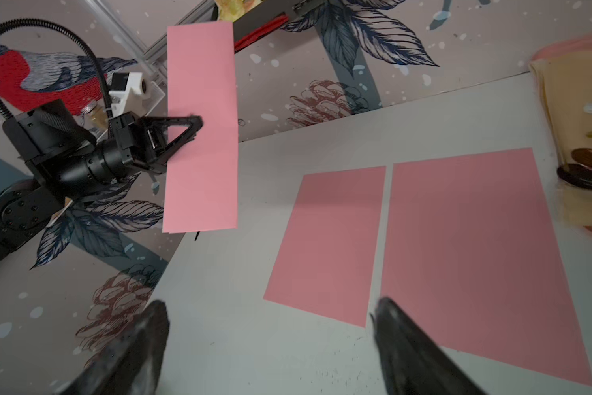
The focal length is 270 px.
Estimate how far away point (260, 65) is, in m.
0.79
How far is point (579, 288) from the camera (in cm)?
30.1
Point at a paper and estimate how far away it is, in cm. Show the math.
Pixel: (202, 169)
Edge pixels: (199, 230), (204, 23)
Size in the image = sqrt((204 - 199)**2 + (230 - 23)**2) = 207 px
Physical size ~ 28.5 cm
Distance = focal length * physical size / size in the image = 270 * 28.5 / 207 = 37.2 cm
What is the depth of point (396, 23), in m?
0.59
